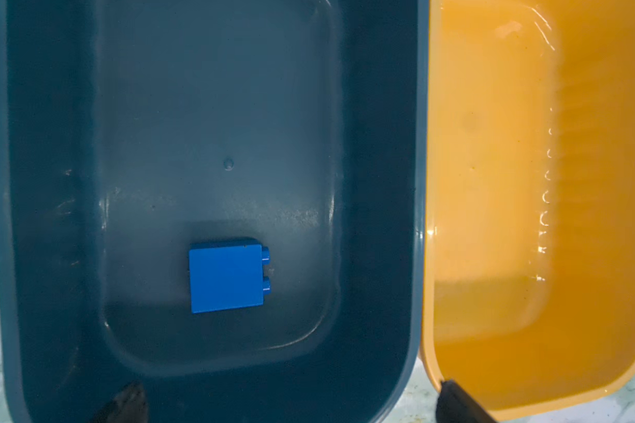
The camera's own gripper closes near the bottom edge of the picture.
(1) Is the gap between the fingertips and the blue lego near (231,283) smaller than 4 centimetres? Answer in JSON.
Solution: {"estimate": false}
